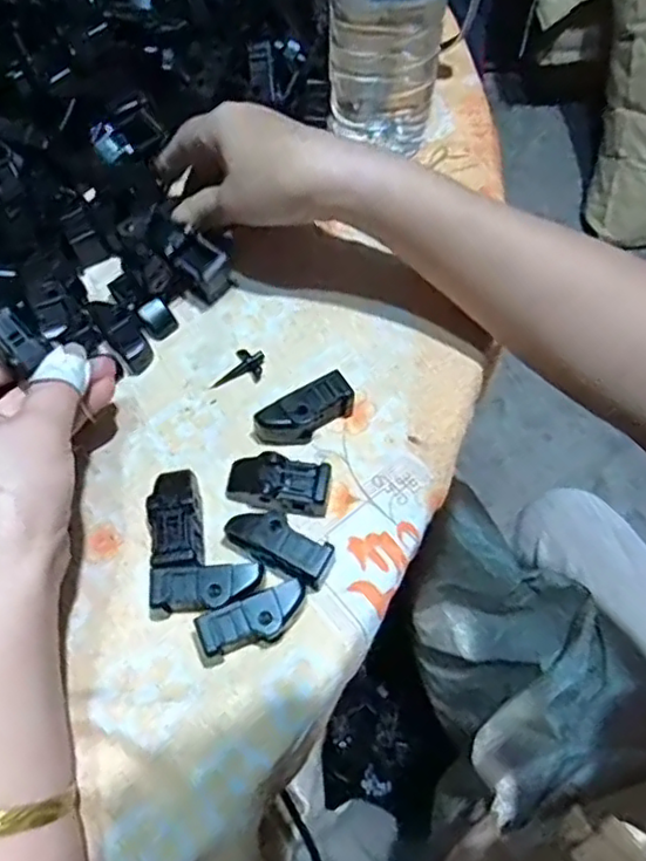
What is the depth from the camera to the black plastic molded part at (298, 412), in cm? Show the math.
Opposite edges: (259, 441), (351, 386)
True size across the line of sight: about 5.3 cm
Size in pixels = sqrt((351 - 259)^2 + (441 - 386)^2) = 107 px
Focal length: about 720 px
Depth = focal length * true size / size in pixels = 720 * 5.3 / 107 = 35.7 cm
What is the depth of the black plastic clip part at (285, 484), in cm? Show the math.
Opposite edges: (228, 475), (329, 493)
True size across the line of sight: about 4.9 cm
Size in pixels = sqrt((329 - 228)^2 + (493 - 475)^2) = 103 px
Depth = focal length * true size / size in pixels = 720 * 4.9 / 103 = 34.3 cm
